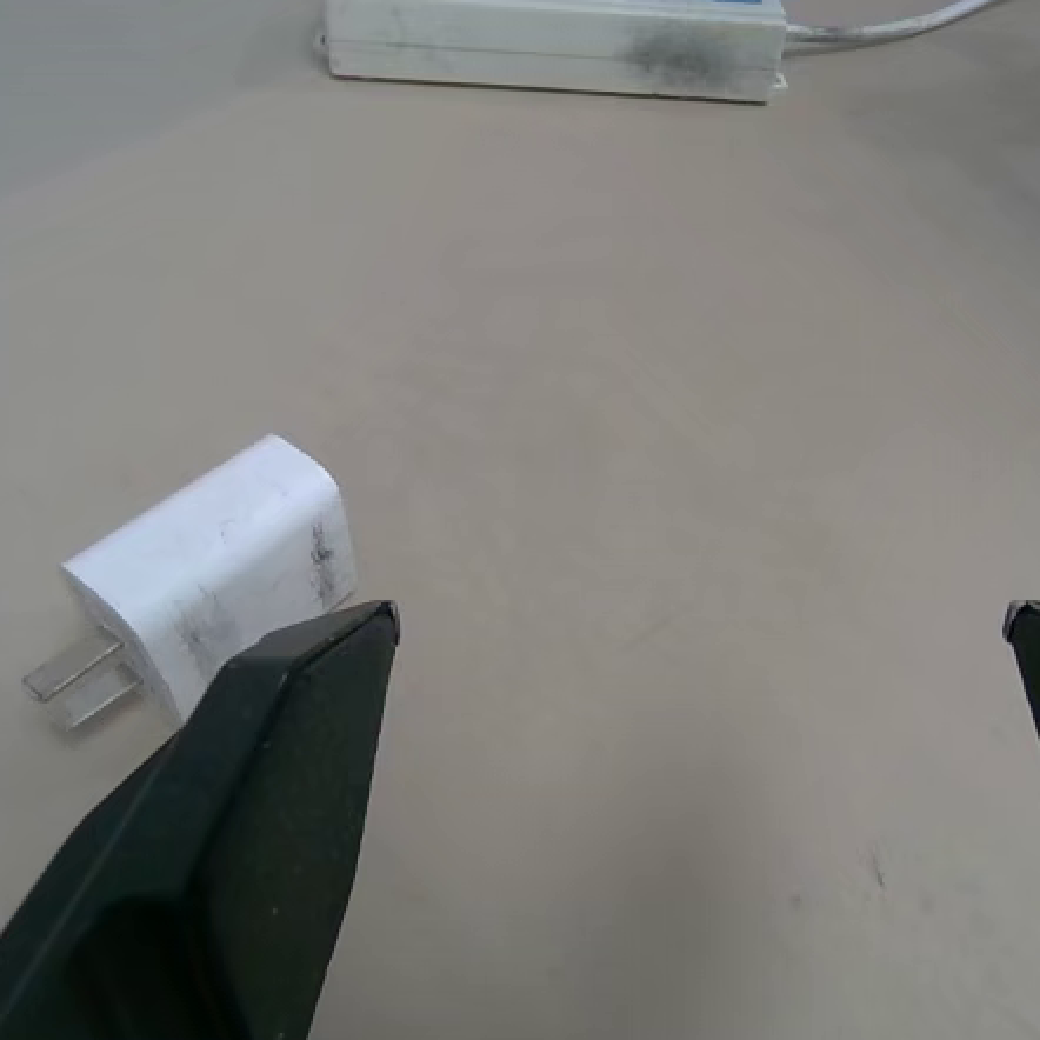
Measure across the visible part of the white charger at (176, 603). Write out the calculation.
Physical span ≈ 6.2 cm
Edge pixels: (43, 702), (336, 485)
Span in pixels = √((336 − 43)² + (702 − 485)²) = 365 px
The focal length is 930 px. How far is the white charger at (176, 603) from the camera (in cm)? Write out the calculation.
Depth = focal length × physical span ÷ span in pixels = 930 × 6.2 ÷ 365 = 15.8 cm
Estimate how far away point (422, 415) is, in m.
0.220
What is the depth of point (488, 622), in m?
0.187
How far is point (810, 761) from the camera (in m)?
0.173
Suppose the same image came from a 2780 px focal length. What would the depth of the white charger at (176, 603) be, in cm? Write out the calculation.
Depth = focal length × physical span ÷ span in pixels = 2780 × 6.2 ÷ 365 = 47.2 cm
